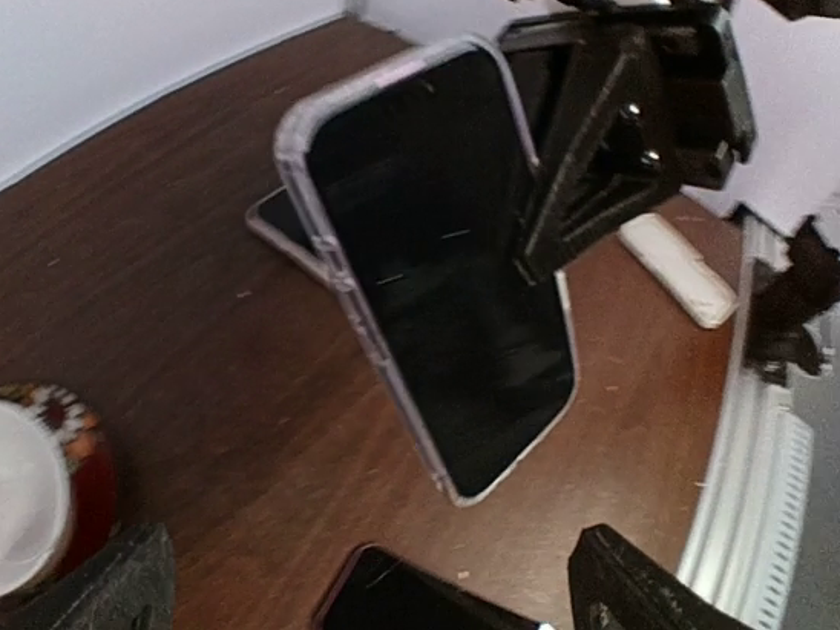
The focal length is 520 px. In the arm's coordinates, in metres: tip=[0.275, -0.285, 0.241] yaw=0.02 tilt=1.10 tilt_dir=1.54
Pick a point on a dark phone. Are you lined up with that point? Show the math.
Dark phone: at (382, 603)
Going straight down, the gripper lands at: (329, 613)
Offset right in the picture ≈ 0.031 m
Offset up in the picture ≈ 0.008 m
Picture right, in the arm's axes = (cos(yaw), sin(yaw)) = (cos(0.02), sin(0.02)) = (1.000, 0.020)
Picture up, in the arm's axes = (-sin(yaw), cos(yaw)) = (-0.020, 1.000)
Move = offset right * picture right + offset up * picture up = 0.031 * (1.000, 0.020) + 0.008 * (-0.020, 1.000) = (0.031, 0.009) m
New position = tip + move = (0.275, -0.285) + (0.031, 0.009) = (0.306, -0.276) m
Distance to move = sqrt(0.031^2 + 0.009^2) = 0.032 m
Lined up (within 0.02 m)? 0.032 >= 0.02, so no
